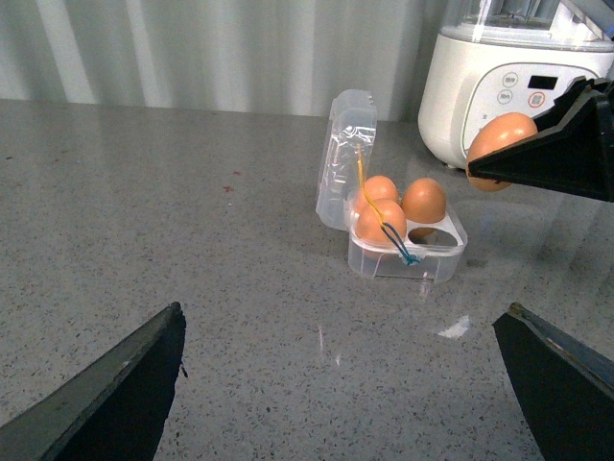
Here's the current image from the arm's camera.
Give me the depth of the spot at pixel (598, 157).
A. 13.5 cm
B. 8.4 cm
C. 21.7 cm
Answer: C
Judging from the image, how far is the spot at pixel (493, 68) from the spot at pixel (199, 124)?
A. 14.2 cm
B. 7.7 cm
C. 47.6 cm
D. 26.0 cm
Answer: C
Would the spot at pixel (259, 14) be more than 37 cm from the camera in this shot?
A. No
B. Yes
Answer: B
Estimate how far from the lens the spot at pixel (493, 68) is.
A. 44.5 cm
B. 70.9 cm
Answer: A
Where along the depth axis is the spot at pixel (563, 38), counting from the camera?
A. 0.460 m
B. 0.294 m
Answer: A
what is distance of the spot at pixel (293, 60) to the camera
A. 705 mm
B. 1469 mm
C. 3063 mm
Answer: A
